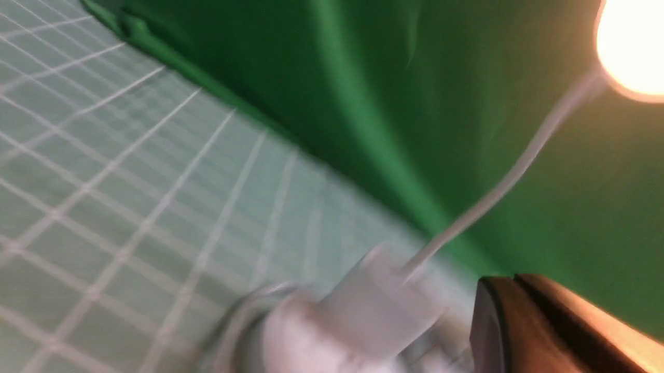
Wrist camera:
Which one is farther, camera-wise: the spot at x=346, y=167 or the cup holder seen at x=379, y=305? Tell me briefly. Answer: The spot at x=346, y=167.
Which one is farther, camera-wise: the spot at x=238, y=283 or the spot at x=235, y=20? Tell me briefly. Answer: The spot at x=235, y=20.
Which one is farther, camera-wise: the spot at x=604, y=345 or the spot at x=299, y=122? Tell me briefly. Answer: The spot at x=299, y=122.
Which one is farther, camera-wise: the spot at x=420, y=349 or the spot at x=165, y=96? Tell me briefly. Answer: The spot at x=165, y=96.
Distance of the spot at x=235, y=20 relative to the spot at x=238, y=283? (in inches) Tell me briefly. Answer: About 13.8 inches, straight-line.
